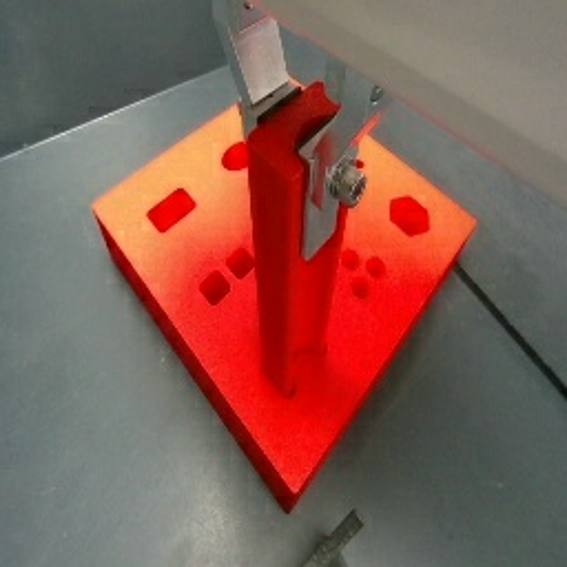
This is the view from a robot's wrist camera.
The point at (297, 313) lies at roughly 0.17 meters from the camera.
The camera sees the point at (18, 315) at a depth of 0.29 meters.
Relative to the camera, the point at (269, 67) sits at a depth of 0.13 meters.
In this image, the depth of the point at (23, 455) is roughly 0.24 meters.
